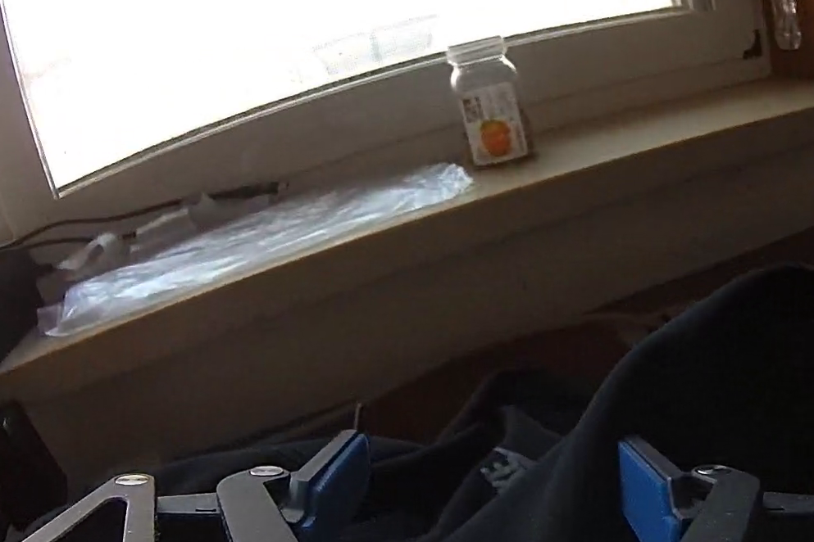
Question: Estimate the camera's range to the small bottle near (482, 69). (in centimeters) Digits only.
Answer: 37.9

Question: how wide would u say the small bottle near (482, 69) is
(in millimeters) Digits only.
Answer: 37

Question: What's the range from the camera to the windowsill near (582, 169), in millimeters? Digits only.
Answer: 351

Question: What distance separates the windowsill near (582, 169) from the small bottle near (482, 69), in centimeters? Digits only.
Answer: 9.7

